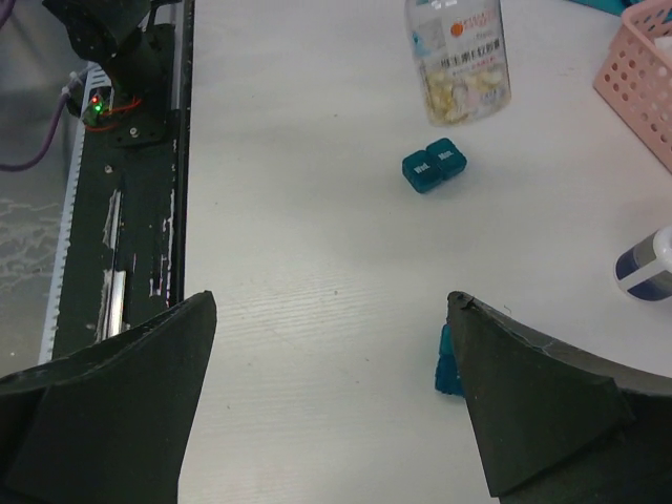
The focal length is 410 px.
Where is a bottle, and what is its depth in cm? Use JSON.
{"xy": [456, 34], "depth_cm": 21.0}
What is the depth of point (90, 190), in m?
0.46
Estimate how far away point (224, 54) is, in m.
0.53
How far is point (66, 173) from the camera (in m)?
0.47
